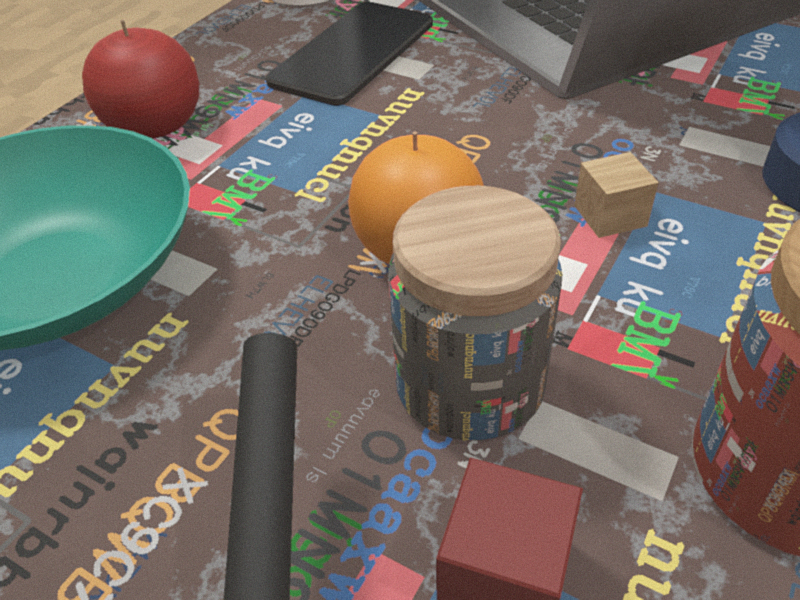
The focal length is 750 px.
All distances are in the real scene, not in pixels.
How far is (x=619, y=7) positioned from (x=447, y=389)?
31.2 centimetres

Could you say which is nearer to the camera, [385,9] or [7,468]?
[7,468]

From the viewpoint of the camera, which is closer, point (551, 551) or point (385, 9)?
point (551, 551)

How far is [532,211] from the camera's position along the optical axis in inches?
12.03

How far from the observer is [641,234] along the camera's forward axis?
1.444ft

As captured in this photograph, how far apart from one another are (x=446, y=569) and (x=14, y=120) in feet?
6.14

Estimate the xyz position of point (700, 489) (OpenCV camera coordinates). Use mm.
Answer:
(129, 81, 323)

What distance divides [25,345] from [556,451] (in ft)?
0.84

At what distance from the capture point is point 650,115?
1.734 feet

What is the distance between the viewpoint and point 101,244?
0.45m

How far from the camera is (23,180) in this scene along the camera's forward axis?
1.523 ft

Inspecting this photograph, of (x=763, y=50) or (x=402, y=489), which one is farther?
(x=763, y=50)

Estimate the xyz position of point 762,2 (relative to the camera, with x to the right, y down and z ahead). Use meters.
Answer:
(0.279, -0.229, 0.579)

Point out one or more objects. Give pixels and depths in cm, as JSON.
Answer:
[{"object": "cube", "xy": [615, 194], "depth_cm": 41.9}]

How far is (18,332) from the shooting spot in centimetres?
34.3

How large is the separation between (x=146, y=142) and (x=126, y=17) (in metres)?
1.98

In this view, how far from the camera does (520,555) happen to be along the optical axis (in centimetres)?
26.0

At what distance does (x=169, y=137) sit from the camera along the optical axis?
0.53m
